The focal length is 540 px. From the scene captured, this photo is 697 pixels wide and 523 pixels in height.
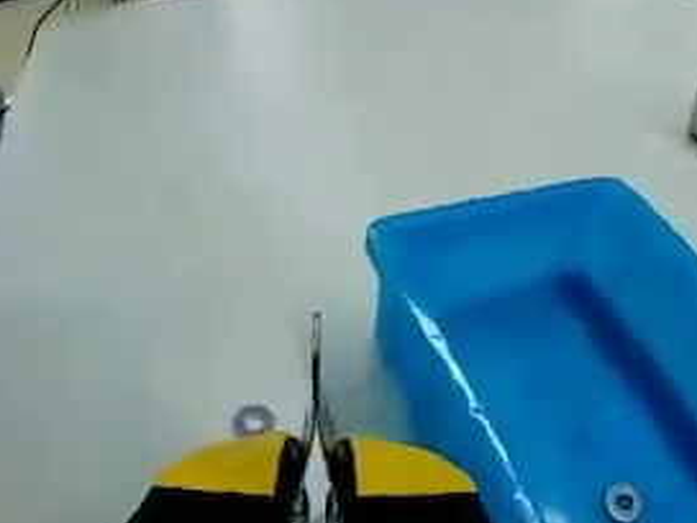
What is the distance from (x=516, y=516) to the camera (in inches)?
4.69

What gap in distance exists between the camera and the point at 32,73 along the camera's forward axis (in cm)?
41.1

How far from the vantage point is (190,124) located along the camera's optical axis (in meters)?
0.343

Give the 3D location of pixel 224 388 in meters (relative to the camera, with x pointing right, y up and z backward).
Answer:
(-0.046, -0.049, -0.197)

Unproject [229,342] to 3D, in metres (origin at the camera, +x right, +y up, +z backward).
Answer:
(-0.047, -0.033, -0.214)

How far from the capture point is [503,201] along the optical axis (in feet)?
0.665

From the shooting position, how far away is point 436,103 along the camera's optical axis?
0.377 m

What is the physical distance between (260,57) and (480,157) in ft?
0.722

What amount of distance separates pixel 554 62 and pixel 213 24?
345 millimetres

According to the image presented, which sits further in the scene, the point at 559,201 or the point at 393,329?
the point at 559,201

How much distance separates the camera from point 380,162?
31.6 centimetres

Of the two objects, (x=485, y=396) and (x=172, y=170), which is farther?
(x=172, y=170)

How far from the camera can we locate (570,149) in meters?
0.336

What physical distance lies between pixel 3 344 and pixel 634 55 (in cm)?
60.3

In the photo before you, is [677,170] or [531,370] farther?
[677,170]

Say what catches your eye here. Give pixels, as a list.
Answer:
- thin metal tweezers [311,388]

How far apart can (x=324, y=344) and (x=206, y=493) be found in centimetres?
13.6

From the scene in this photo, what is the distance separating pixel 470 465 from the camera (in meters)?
0.146
